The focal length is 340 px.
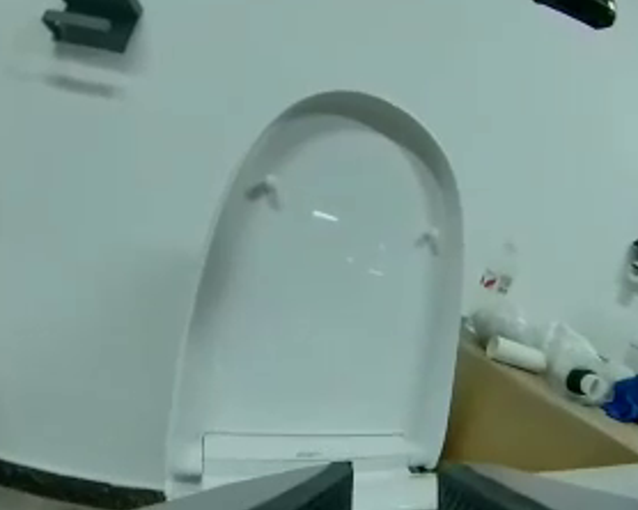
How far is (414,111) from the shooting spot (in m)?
0.732

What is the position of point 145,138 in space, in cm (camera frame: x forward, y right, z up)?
(64.5, -33.2, 22.1)

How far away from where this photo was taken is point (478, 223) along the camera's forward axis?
790 millimetres

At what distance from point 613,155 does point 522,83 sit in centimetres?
43.7

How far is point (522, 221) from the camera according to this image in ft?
2.673

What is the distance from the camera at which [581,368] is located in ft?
1.331

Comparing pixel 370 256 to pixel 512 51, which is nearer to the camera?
pixel 370 256

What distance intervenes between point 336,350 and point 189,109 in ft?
1.725

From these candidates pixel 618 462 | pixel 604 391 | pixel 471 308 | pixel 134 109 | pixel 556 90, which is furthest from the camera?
pixel 556 90

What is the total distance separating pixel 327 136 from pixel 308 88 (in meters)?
0.273

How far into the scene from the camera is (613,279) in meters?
0.920

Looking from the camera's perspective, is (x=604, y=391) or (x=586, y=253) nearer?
(x=604, y=391)

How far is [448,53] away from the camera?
731mm

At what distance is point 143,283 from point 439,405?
58.7 cm

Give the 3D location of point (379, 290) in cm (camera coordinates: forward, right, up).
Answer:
(49.6, 8.7, -5.1)

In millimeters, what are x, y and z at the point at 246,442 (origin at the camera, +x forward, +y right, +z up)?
(411, -100, -235)

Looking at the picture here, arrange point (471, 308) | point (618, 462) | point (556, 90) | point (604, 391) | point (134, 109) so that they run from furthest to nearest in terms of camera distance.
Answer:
point (556, 90) > point (471, 308) > point (134, 109) > point (604, 391) > point (618, 462)

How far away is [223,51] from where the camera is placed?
0.652 m

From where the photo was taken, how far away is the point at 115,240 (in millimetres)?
654

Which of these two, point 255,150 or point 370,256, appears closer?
point 255,150

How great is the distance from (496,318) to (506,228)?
328 mm

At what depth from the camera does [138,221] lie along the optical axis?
0.658m

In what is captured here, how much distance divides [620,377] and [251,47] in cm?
90.6
